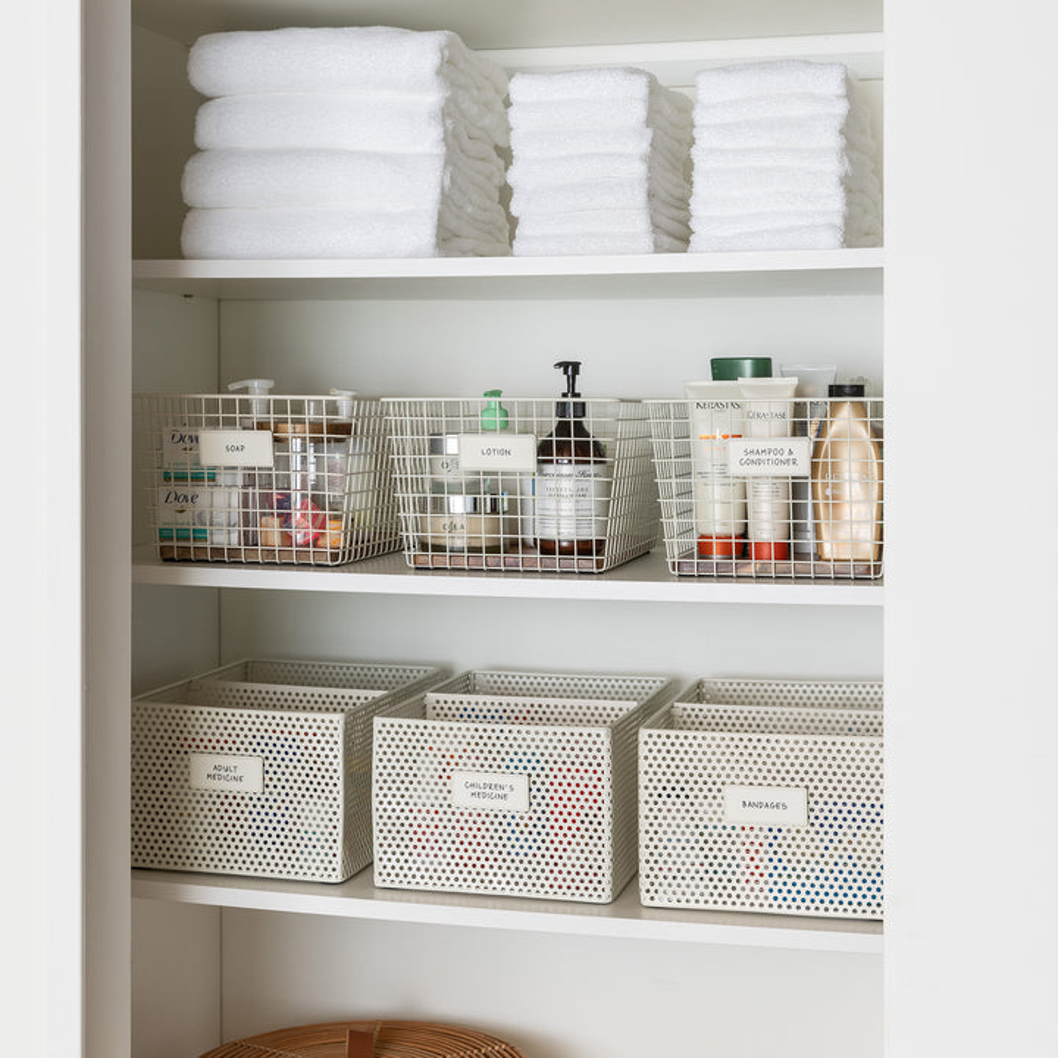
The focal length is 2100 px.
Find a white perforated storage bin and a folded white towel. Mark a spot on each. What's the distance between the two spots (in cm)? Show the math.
White perforated storage bin: at (262, 769), depth ≈ 226.6 cm
Folded white towel: at (325, 235), depth ≈ 221.1 cm
Offset in the image plane ≈ 57.2 cm
Depth offset = 226.6 - 221.1 = 5.5 cm
Total distance = √(offset in the image plane² + depth offset²) = √(57.2² + 5.5²) = 57.5 cm
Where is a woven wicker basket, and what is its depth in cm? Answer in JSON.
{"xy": [369, 1042], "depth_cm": 250.5}
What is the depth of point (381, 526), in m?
2.394
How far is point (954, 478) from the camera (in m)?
1.888
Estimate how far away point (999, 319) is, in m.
1.868
